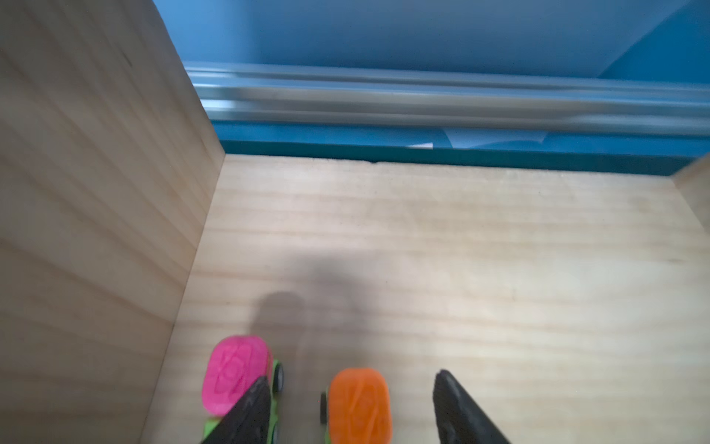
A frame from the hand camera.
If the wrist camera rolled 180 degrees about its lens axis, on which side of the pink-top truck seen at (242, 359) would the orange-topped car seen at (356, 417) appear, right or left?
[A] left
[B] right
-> A
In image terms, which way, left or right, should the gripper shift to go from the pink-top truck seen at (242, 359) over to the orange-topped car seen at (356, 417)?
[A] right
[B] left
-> A
